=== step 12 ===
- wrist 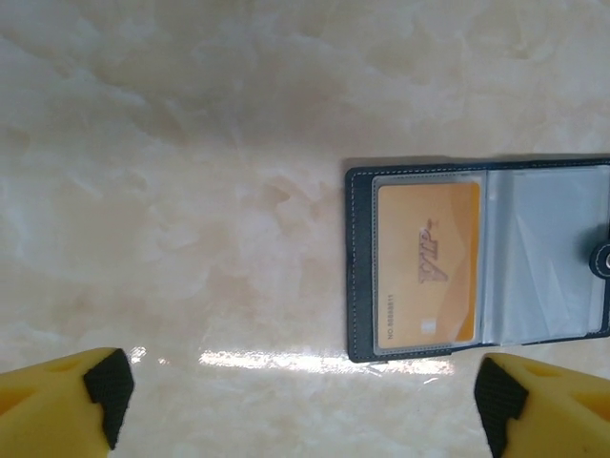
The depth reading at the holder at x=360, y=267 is nineteen centimetres.
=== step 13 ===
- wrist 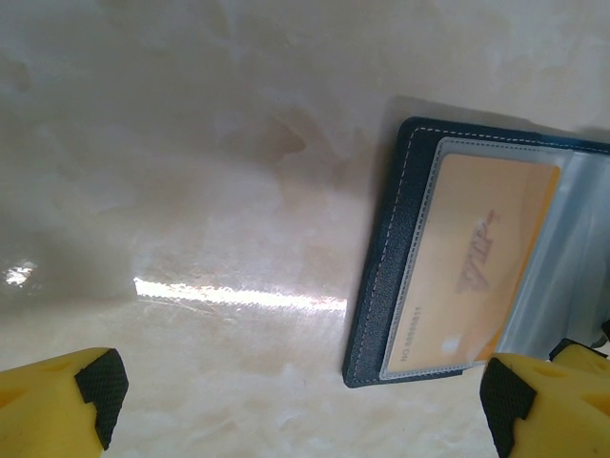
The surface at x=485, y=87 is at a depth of twelve centimetres.
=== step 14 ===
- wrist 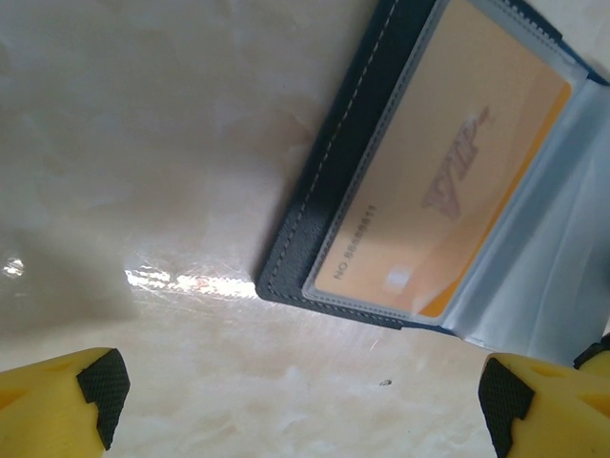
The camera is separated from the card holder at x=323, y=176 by eleven centimetres.
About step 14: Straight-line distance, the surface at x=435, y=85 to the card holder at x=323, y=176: four centimetres.
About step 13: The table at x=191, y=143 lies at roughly ten centimetres from the camera.
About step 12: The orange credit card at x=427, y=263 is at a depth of twenty centimetres.
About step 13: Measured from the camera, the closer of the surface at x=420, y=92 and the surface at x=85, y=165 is the surface at x=85, y=165.
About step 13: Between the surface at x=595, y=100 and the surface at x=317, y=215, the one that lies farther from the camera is the surface at x=595, y=100.
